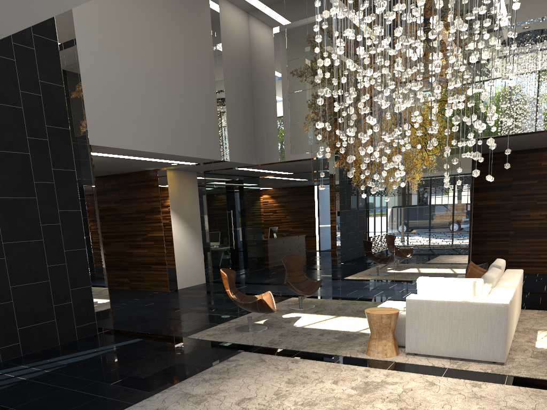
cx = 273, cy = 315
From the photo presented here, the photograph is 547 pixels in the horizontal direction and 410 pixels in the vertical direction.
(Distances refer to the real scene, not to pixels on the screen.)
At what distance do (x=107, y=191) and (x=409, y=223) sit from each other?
23.7 feet

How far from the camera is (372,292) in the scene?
939 centimetres

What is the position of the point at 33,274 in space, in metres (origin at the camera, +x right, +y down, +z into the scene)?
(-3.21, -0.55, 6.17)

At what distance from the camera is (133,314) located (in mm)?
8438

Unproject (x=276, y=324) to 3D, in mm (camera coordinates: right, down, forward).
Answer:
(53, 134, 7073)

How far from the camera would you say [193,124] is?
28.4ft

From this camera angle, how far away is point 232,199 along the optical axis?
12862 millimetres

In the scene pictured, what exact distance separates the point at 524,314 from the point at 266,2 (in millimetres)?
7978

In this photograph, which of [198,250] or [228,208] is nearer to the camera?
[198,250]

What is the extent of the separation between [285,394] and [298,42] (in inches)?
284

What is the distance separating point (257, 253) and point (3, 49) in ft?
29.8

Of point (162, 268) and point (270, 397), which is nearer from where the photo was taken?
point (270, 397)

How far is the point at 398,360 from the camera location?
5109 mm

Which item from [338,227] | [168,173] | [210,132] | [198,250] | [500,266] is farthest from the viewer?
[198,250]

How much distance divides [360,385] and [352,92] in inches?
100

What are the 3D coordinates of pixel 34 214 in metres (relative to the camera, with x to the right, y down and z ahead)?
(-3.18, -1.34, 6.13)

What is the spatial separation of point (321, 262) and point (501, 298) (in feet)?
36.1

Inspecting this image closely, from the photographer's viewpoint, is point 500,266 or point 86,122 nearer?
point 500,266

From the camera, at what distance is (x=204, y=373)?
4999 millimetres

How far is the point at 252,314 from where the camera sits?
25.8 ft

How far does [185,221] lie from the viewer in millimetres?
11288

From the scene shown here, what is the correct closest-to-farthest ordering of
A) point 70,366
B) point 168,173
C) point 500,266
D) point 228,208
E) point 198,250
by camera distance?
point 70,366
point 500,266
point 168,173
point 198,250
point 228,208

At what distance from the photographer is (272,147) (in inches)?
405
